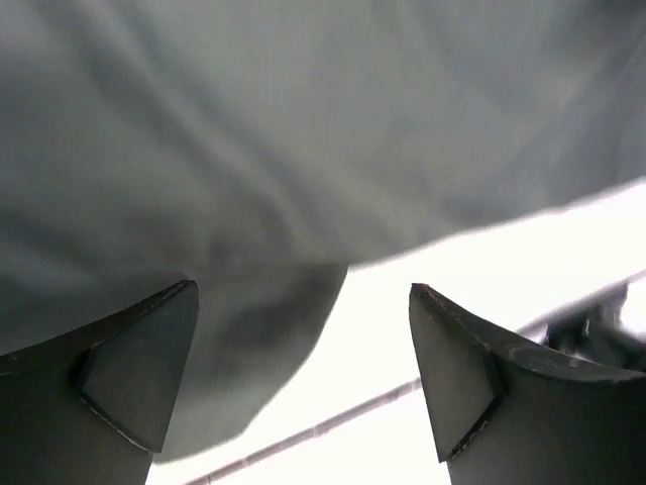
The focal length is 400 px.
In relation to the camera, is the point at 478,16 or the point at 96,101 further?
the point at 478,16

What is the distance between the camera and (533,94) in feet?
0.784

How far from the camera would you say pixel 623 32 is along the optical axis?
0.850 ft

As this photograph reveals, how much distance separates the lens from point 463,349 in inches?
3.65

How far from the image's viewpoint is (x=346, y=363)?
26.2 cm

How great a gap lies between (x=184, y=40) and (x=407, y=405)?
1.009 feet

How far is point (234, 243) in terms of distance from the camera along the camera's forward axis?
176 millimetres

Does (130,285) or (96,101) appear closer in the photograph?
(96,101)

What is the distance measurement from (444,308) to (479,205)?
172mm

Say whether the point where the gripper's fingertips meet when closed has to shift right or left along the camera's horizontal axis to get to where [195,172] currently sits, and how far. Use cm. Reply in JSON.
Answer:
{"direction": "left", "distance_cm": 4.1}

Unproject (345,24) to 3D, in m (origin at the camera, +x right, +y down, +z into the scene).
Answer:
(0.012, -0.089, 0.157)

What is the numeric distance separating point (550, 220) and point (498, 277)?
6.5cm

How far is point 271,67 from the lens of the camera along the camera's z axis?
0.491 ft

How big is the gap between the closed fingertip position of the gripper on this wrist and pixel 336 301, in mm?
82

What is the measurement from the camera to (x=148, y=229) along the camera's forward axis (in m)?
0.153

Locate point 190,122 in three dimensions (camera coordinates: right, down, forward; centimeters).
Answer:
(-4.5, -4.5, 14.3)

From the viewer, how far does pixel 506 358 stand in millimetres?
77

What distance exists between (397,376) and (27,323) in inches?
9.63

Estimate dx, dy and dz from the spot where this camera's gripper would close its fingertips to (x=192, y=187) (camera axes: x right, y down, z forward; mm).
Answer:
(-43, -40, 5)

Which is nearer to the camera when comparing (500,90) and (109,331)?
(109,331)

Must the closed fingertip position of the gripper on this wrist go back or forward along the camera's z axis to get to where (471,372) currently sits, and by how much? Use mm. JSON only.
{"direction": "back", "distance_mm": 61}

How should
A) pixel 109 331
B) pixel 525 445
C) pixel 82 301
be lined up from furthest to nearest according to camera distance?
pixel 82 301, pixel 109 331, pixel 525 445

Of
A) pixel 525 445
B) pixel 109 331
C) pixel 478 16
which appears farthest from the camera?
pixel 478 16

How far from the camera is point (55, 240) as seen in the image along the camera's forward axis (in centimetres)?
13.7

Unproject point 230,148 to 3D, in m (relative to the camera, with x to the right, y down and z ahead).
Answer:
(-0.033, -0.039, 0.155)

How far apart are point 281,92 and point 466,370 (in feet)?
0.396
